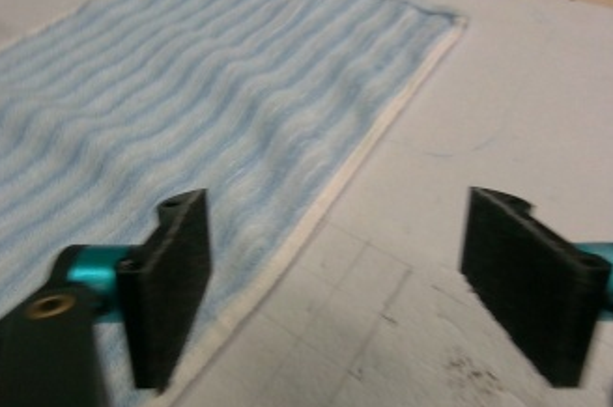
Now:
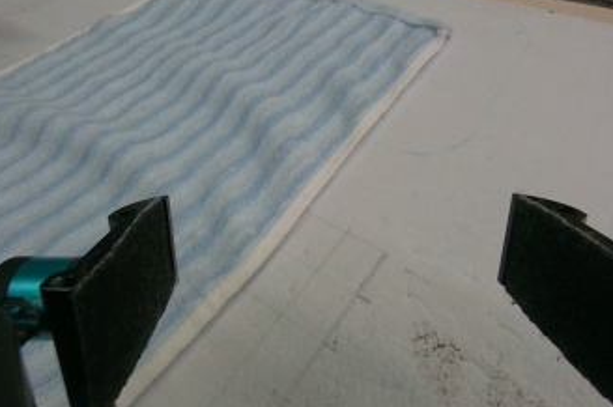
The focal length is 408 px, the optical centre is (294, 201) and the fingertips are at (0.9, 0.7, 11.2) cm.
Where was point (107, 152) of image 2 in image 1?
[100, 150]
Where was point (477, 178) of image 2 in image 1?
[505, 183]
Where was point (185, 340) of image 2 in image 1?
[194, 370]
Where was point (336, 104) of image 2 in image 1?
[350, 98]
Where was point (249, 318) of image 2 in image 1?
[265, 343]
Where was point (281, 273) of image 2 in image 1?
[297, 291]
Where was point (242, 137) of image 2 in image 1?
[248, 135]
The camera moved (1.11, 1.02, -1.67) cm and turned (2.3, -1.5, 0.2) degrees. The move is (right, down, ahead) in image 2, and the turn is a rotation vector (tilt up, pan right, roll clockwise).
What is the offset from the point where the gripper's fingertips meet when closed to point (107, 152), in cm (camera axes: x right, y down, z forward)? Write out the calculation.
In image 1: (100, 150)
Lens distortion: small
Without the rotation = (100, 150) rotated by (-2.3, 1.5, -0.2) degrees = (114, 168)
Disparity in y = 168 - 152 = 16 px
Pixels from centre = 168 - 201 = -33 px
Depth = (focal length · move down - pixels from centre · move ahead) / disparity = (408 · 1.02 - (-33) · (-1.67)) / 16 = (416.16 - 55.11) / 16 = 361.05 / 16 = 22.6 cm
Right of the camera = (x - centre x) · depth / focal length = (107 - 294) · 22.6 / 408 = -10.4 cm
Down from the camera = (y - centre y) · depth / focal length = (152 - 201) · 22.6 / 408 = -2.7 cm
Offset = (right, down, depth) - fingertips = (-10.4, -2.7, 22.6) - (0.9, 0.7, 11.2) = (-11.3, -3.4, 11.4) cm
If I closed now, would that point be between the fingertips? no
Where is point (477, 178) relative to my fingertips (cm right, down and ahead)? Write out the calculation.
In image 1: (505, 183)
Lens distortion: small
Without the rotation = (505, 183) rotated by (-2.3, 1.5, -0.2) degrees = (518, 198)
Disparity in x = 518 - 477 = 41 px
Pixels from centre = 518 - 294 = 224 px
Depth = (focal length · move right - pixels from centre · move ahead) / disparity = (408 · 1.11 - 224 · (-1.67)) / 41 = (452.88 - (-374.08)) / 41 = 826.96 / 41 = 20.2 cm
Right of the camera = (x - centre x) · depth / focal length = (477 - 294) · 20.2 / 408 = 9.1 cm
Down from the camera = (y - centre y) · depth / focal length = (178 - 201) · 20.2 / 408 = -1.1 cm
Offset = (right, down, depth) - fingertips = (9.1, -1.1, 20.2) - (0.9, 0.7, 11.2) = (8.2, -1.8, 9.0) cm
If I closed now, would that point be between the fingertips? no
